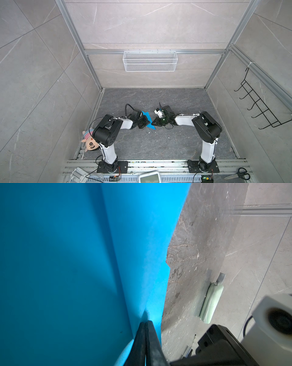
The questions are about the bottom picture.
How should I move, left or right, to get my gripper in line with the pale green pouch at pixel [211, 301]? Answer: right
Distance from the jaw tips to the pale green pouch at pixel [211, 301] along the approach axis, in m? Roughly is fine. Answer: 0.24 metres
